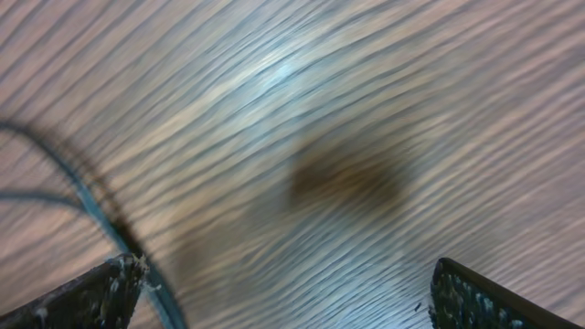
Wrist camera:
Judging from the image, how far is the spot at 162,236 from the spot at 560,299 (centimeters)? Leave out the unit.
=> 19
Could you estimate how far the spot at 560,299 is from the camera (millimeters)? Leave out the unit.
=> 134
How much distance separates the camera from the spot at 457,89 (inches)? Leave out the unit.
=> 5
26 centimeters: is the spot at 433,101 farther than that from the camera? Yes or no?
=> No.
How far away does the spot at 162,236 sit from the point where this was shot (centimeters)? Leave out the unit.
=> 14
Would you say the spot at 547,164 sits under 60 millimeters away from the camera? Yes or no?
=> No.
